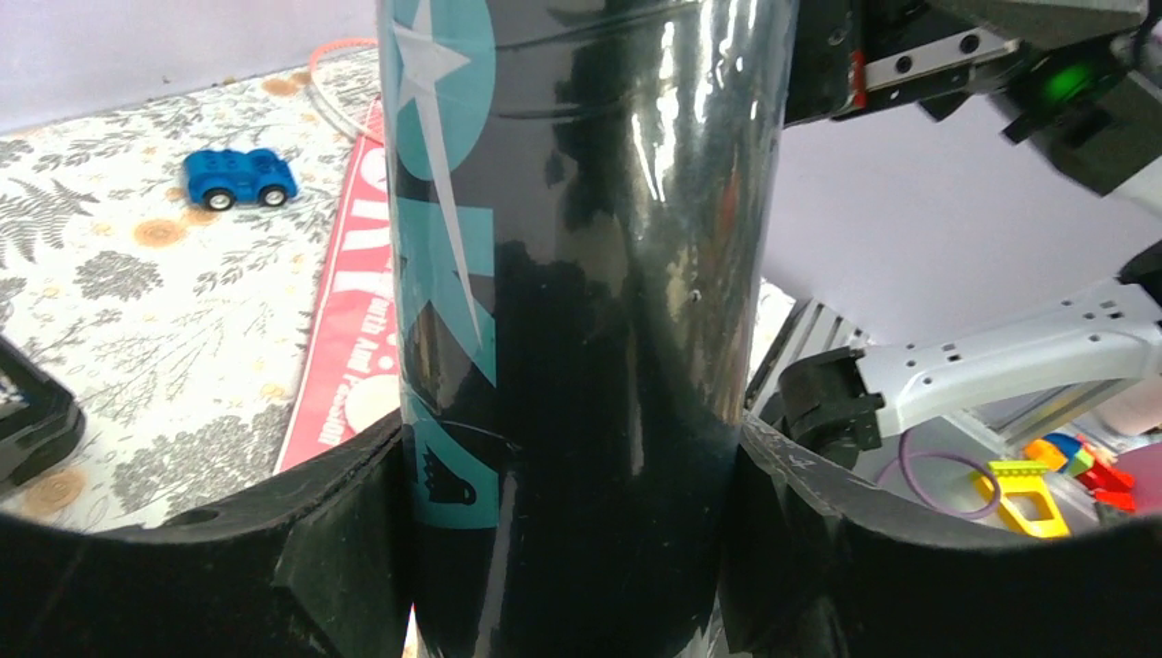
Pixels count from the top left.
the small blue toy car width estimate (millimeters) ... 49
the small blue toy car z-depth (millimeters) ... 562
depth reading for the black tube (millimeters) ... 70
